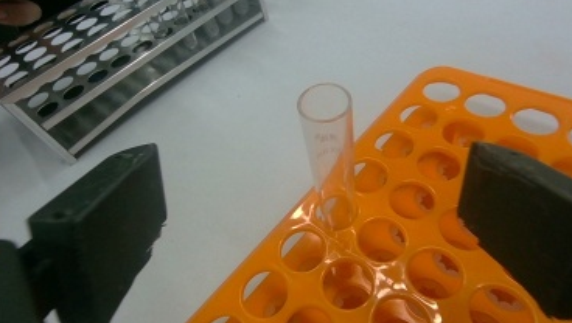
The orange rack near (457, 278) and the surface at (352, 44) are 237 mm apart.
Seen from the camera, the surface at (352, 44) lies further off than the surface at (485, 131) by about 151 mm.
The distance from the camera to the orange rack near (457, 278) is 121 mm.
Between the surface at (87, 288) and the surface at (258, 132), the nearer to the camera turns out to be the surface at (87, 288).
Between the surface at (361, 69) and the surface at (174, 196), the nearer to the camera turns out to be the surface at (174, 196).
